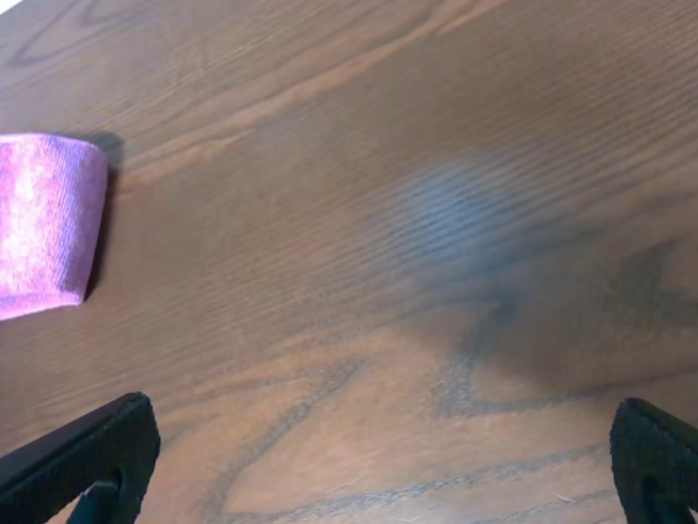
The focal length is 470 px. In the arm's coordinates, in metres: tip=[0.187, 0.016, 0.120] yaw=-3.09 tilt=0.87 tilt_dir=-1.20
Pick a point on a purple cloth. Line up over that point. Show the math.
Purple cloth: at (9, 188)
Going straight down, the gripper lands at: (481, 444)
Offset right in the picture ≈ -0.314 m
Offset up in the picture ≈ 0.167 m
Picture right, in the arm's axes = (cos(yaw), sin(yaw)) = (cos(-3.09), sin(-3.09)) = (-0.999, -0.052)
Picture up, in the arm's axes = (-sin(yaw), cos(yaw)) = (0.052, -0.999)
Move = offset right × picture right + offset up × picture up = -0.314 × (-0.999, -0.052) + 0.167 × (0.052, -0.999) = (0.322, -0.151) m
Target = tip + move = (0.187, 0.016) + (0.322, -0.151) = (0.509, -0.135) m
Distance to move = √(0.322² + (-0.151)²) = 0.356 m
Lined up to begin with (within 0.02 m)? 0.356 ≥ 0.02, so no
